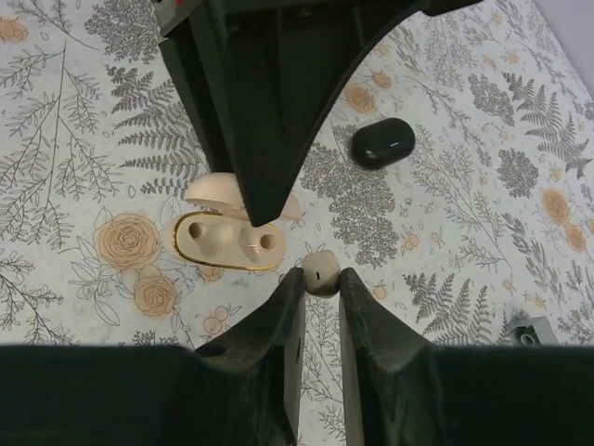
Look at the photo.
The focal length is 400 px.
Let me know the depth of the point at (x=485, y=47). 46.6cm
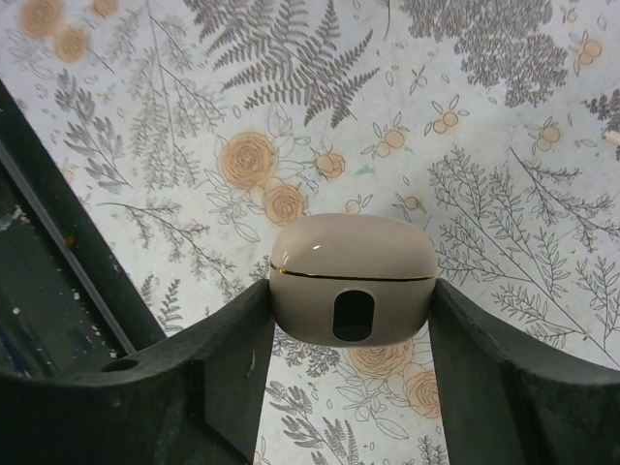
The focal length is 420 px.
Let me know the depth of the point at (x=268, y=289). 13.6cm
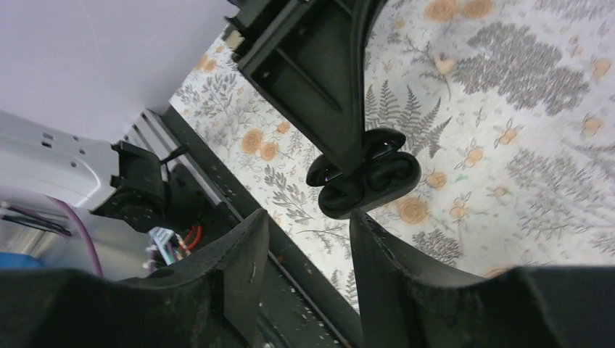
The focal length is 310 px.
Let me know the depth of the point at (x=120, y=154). 35.3cm
